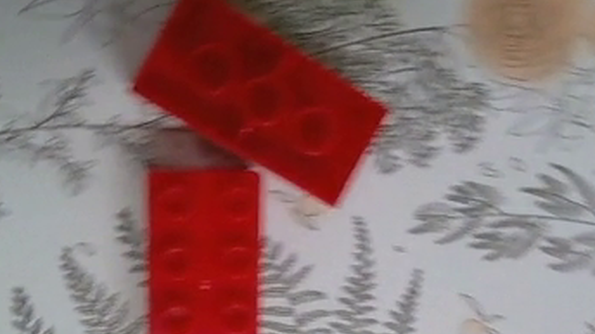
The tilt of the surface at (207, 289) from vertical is 87 deg.
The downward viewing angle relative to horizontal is 75 deg.
